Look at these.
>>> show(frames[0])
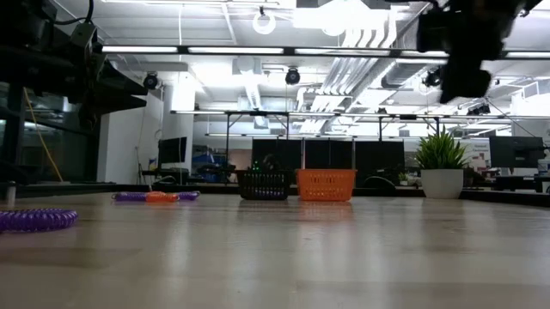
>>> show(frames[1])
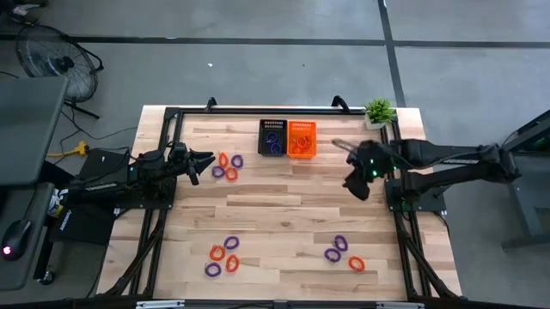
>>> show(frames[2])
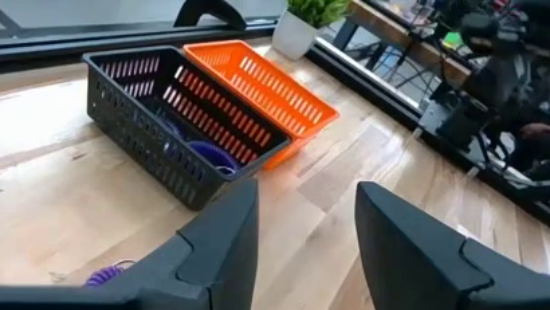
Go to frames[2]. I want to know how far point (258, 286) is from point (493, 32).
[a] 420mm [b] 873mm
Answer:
a
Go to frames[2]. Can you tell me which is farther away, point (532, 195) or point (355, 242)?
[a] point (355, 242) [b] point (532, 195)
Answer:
b
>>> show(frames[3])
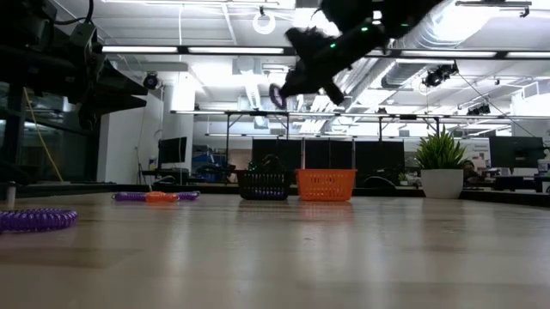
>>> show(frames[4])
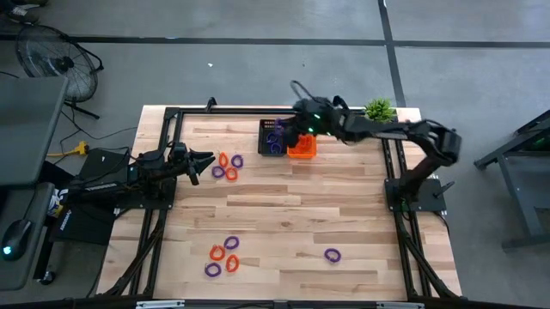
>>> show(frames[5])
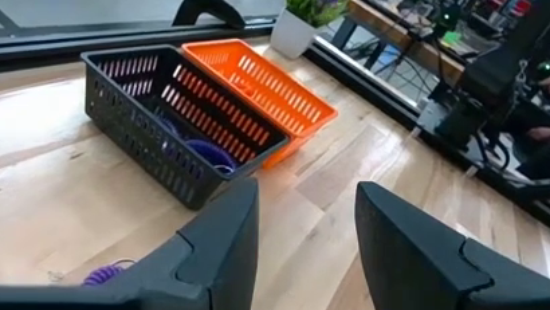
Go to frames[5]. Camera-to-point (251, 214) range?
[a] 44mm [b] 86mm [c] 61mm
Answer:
b
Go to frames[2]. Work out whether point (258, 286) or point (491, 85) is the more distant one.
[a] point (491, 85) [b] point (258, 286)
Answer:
a
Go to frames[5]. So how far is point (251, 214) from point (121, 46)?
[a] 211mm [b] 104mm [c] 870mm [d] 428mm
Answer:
d
